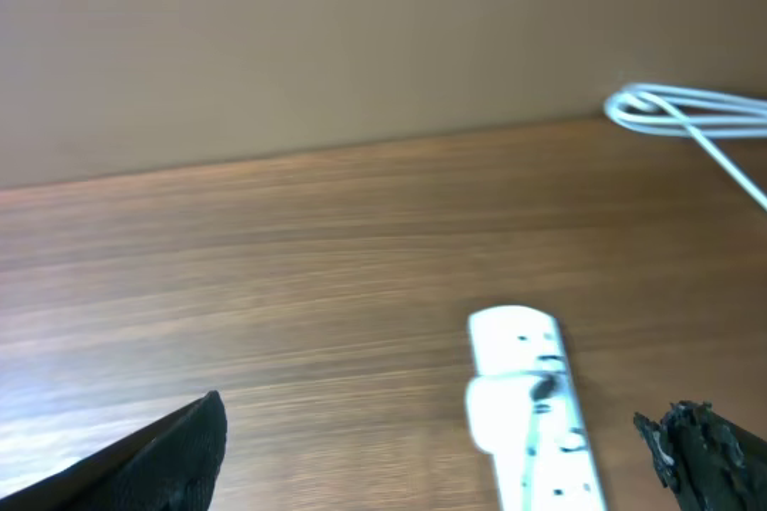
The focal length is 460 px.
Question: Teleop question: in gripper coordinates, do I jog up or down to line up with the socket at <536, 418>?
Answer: In the gripper's frame, the vertical direction toward the socket at <536, 418> is down.

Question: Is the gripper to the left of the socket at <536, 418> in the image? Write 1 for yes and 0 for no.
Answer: 1

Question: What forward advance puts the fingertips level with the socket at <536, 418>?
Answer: Counting only the direction the gripper points, the socket at <536, 418> is ahead of the jaw tips by 15.4 centimeters.

